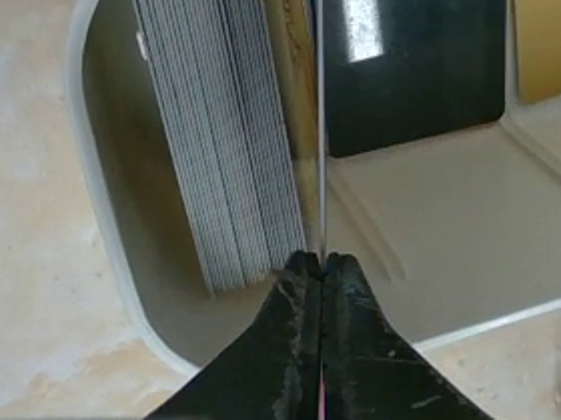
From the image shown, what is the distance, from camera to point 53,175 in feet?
0.757

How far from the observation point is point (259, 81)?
171 mm

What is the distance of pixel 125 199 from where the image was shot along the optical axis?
0.535 ft

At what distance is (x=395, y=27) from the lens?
223 mm

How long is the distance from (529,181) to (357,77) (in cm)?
5.2

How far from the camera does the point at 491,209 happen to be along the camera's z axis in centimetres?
21.2

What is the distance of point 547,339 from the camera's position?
310mm

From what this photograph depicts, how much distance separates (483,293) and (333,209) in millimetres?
48

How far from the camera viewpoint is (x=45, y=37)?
0.694 feet

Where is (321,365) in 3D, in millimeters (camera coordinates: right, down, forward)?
(5, 18, 101)

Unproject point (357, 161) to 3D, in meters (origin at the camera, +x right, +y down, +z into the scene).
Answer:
(0.022, -0.014, 0.237)

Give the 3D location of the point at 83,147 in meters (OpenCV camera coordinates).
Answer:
(-0.032, -0.010, 0.143)

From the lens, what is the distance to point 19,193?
23.1cm

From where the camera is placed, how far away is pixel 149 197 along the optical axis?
0.584ft

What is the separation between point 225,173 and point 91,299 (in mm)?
93

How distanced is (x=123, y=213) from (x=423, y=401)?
3.35 inches
